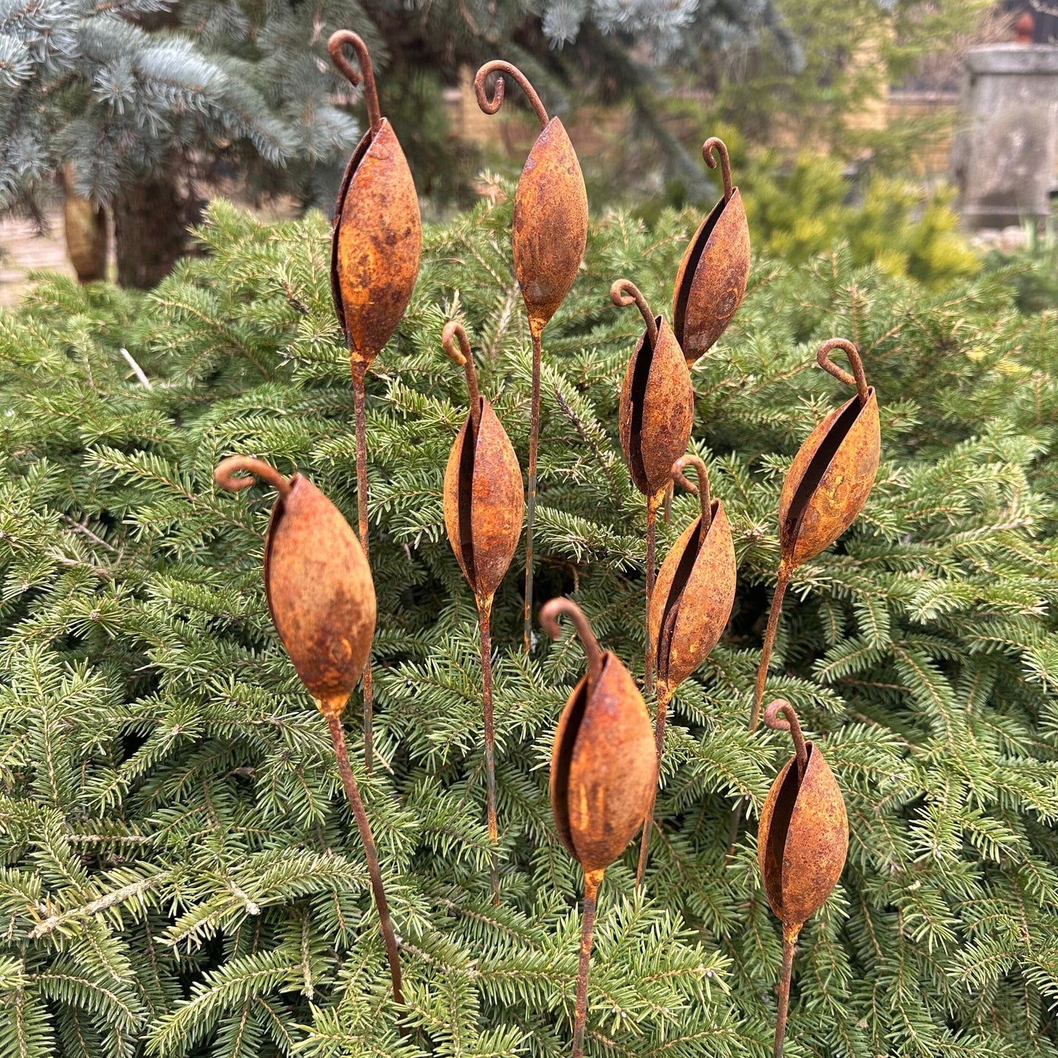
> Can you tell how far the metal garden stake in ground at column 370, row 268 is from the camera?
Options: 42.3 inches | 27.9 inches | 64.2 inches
27.9 inches
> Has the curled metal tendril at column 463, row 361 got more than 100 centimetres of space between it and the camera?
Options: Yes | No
No
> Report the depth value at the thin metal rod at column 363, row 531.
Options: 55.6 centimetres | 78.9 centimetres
78.9 centimetres
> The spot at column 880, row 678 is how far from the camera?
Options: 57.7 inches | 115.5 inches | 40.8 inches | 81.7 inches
40.8 inches
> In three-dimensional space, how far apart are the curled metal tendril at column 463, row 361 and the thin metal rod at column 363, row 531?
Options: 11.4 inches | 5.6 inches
5.6 inches
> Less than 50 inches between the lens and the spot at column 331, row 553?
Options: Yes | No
Yes
